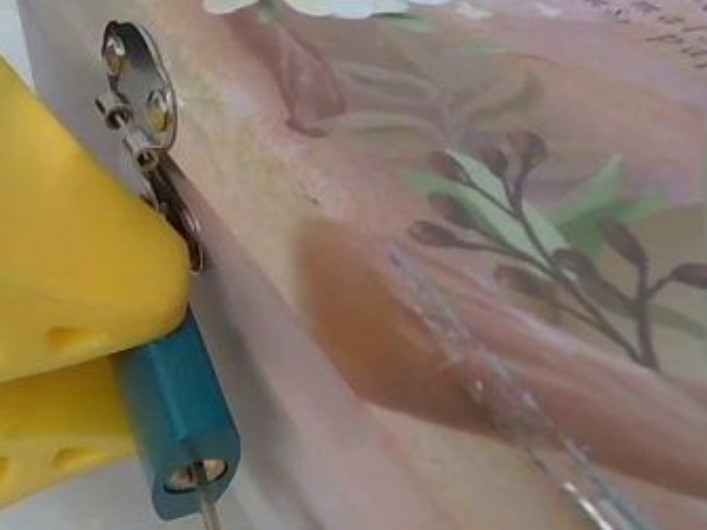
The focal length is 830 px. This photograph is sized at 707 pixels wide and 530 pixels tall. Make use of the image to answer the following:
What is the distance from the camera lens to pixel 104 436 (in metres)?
0.108

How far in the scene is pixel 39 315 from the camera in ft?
0.280

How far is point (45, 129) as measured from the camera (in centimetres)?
9.4

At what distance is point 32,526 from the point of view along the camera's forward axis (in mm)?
204

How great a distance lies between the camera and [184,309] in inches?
4.05

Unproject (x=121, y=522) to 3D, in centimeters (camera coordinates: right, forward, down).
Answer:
(-5.9, 20.1, 6.5)

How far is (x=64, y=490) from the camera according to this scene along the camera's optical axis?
210 mm

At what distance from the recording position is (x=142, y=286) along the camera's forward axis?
0.318 feet

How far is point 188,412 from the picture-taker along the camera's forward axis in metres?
0.095

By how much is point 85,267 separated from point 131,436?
0.102 feet

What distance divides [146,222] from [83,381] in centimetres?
2.5

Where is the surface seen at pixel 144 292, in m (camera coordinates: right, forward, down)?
(-0.025, 0.097, 0.003)

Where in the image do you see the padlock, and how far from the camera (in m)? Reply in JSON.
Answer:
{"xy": [178, 419], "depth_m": 0.095}

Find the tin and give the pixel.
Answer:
[579, 218]

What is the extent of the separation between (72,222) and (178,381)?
0.023 m

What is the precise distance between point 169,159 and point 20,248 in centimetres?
2.7
